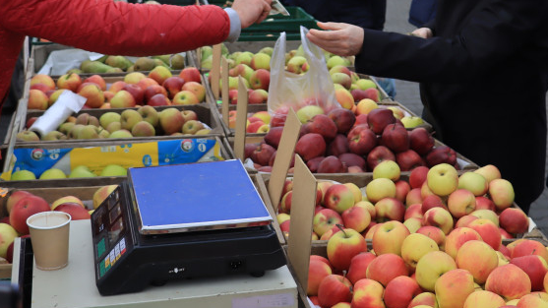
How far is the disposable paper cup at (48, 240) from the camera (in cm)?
202.3
